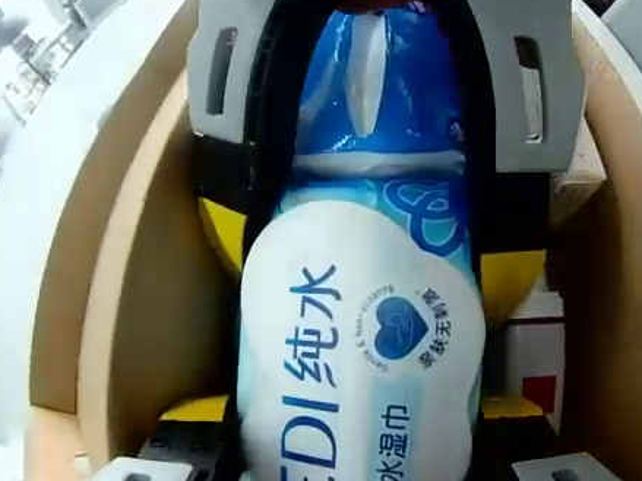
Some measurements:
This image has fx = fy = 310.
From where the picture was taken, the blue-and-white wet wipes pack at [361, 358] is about 8 cm away.
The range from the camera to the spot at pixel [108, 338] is 7 cm.
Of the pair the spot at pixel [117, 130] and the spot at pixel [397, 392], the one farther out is the spot at pixel [117, 130].
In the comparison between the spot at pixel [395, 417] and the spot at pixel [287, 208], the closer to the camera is the spot at pixel [395, 417].
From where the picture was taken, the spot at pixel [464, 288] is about 8 cm away.
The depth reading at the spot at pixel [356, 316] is 9 cm.
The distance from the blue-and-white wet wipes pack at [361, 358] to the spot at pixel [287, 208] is 5 cm.
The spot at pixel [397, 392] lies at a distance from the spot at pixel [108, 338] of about 8 cm.
